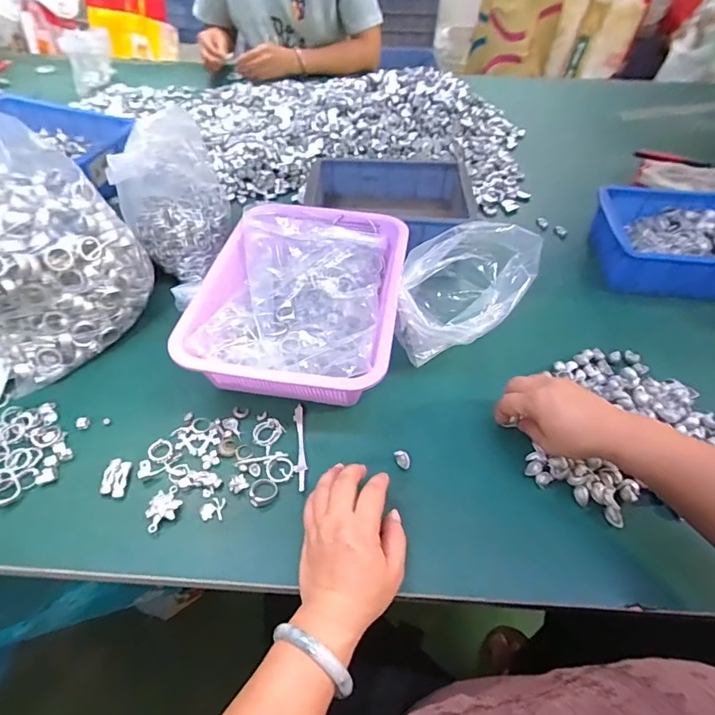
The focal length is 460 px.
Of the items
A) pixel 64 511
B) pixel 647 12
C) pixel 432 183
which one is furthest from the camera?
pixel 647 12

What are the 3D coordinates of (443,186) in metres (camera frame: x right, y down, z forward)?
(0.141, -0.279, 0.749)

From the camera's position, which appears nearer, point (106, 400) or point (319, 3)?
point (106, 400)

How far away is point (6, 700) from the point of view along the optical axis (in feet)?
2.82

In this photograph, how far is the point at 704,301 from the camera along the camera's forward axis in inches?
24.78

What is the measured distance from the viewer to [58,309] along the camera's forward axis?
19.31 inches

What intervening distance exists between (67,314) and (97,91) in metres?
0.79

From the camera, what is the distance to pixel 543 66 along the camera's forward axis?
1.89 meters

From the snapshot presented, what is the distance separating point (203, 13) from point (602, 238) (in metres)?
1.09

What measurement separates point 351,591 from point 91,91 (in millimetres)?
1170

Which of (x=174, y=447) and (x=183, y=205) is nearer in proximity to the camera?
(x=174, y=447)

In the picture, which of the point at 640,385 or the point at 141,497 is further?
the point at 640,385

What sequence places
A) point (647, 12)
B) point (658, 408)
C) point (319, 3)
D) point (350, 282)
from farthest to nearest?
1. point (647, 12)
2. point (319, 3)
3. point (350, 282)
4. point (658, 408)

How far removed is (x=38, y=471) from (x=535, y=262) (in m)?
0.55

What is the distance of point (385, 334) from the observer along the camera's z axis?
0.47 m

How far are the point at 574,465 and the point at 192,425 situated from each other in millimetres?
392

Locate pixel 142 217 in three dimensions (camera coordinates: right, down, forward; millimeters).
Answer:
(-280, -182, 597)

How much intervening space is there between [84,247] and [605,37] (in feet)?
6.27

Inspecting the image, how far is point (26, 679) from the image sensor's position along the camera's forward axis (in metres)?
0.88

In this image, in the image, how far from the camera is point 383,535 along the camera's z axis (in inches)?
15.24

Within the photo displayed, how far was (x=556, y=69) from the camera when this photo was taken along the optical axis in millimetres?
1842

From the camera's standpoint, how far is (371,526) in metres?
0.37

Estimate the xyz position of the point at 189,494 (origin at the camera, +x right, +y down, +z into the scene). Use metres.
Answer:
(-0.158, 0.129, 0.432)
